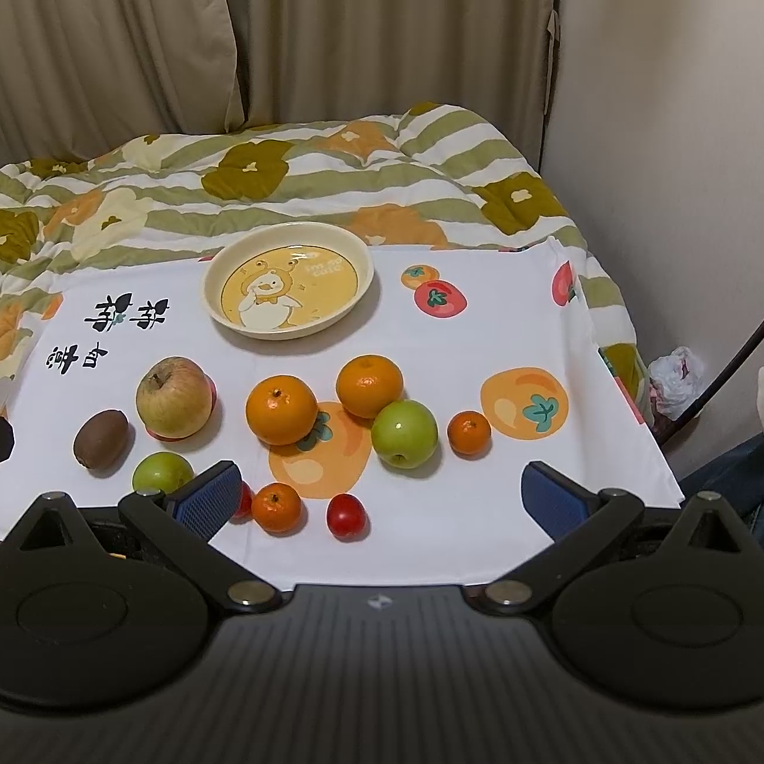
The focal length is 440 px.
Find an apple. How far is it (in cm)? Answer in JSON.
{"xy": [405, 434], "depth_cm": 33.4}
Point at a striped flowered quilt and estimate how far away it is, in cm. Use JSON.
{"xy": [431, 176], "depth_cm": 95.6}
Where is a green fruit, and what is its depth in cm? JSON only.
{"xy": [163, 471], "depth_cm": 31.0}
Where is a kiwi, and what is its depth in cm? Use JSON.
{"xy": [101, 441], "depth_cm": 34.1}
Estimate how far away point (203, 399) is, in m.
0.36
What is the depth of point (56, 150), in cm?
124.8
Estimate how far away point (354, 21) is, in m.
1.08
